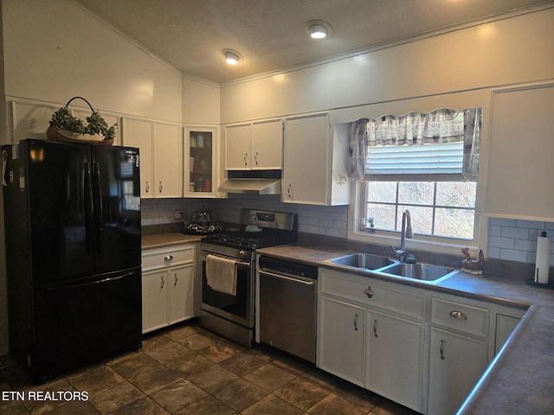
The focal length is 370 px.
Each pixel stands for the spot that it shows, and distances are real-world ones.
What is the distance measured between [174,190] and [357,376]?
97.0 inches

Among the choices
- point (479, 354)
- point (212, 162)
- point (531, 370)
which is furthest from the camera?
point (212, 162)

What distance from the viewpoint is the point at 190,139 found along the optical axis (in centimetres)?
393

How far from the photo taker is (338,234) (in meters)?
3.39

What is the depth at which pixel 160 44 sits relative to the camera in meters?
3.38

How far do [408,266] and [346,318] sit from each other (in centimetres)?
62

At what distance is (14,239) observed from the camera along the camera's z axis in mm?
2779

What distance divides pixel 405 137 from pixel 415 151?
140mm

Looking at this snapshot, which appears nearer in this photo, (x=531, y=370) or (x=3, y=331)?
(x=531, y=370)

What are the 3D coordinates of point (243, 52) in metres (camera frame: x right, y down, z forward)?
(-0.29, -1.37, 3.28)

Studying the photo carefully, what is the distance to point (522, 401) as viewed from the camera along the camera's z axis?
1.04m

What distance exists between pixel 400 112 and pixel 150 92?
2.34 m

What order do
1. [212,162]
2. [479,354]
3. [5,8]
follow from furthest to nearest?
1. [212,162]
2. [5,8]
3. [479,354]

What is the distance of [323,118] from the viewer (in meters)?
3.12

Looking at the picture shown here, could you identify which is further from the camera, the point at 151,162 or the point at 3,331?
the point at 151,162

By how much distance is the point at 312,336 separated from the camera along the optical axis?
9.43ft

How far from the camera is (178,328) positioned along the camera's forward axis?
3.71 m

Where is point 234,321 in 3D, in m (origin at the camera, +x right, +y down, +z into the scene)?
(-0.40, 1.05, 3.42)

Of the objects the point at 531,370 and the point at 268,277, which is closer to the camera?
the point at 531,370

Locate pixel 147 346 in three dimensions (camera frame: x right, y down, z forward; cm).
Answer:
(-116, 125, 332)

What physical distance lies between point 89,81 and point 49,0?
0.63m

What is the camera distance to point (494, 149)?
227 cm

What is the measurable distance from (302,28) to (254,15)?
0.37m
